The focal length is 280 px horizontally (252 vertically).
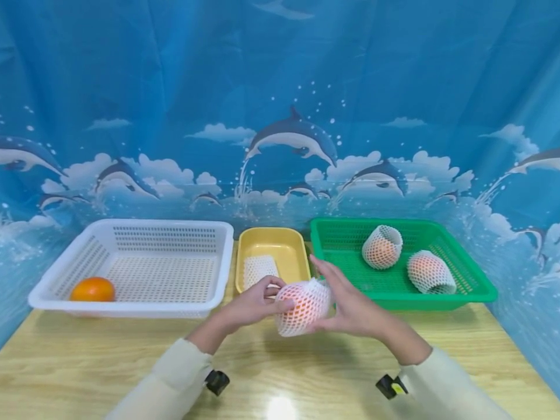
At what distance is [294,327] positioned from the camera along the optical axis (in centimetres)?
44.5

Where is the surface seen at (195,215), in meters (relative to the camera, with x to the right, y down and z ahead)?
(-0.218, 0.015, 0.702)

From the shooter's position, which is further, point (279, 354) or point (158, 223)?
point (158, 223)

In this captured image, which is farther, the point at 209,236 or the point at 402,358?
the point at 209,236

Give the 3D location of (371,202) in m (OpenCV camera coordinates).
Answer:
(0.230, -0.020, 0.709)

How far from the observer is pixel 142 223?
2.234ft

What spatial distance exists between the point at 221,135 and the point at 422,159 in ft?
1.437

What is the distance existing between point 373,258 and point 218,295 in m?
0.398

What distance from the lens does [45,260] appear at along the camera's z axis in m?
0.611

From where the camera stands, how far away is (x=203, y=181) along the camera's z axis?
618 mm

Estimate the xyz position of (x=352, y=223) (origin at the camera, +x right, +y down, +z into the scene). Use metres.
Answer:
(0.203, 0.041, 0.790)

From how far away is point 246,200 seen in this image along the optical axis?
66.7 centimetres

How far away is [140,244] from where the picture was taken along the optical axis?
2.331ft

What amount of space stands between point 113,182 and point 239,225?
12.84 inches

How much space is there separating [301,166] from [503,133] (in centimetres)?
41.1

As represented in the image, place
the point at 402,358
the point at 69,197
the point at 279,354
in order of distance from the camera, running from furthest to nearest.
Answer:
the point at 69,197, the point at 279,354, the point at 402,358

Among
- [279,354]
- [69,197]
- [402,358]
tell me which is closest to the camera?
[402,358]

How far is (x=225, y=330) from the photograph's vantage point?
409mm

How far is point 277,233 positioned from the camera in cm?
73.3

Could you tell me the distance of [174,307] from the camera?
0.599 metres

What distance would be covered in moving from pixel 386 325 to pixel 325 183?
35.9 cm

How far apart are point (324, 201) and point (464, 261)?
1.152ft

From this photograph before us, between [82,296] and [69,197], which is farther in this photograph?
[69,197]
